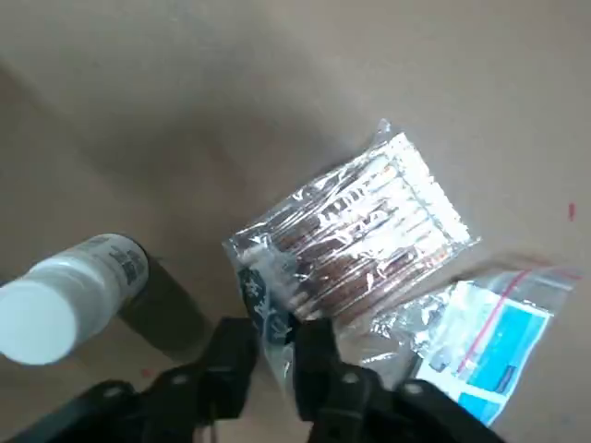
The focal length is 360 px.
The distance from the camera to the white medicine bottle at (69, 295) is 11 centimeters.
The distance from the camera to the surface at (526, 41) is 15 centimeters.
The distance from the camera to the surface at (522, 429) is 19 centimeters.
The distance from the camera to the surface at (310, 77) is 15 centimeters.
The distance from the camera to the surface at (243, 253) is 16 centimeters.
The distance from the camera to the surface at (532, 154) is 16 centimeters.
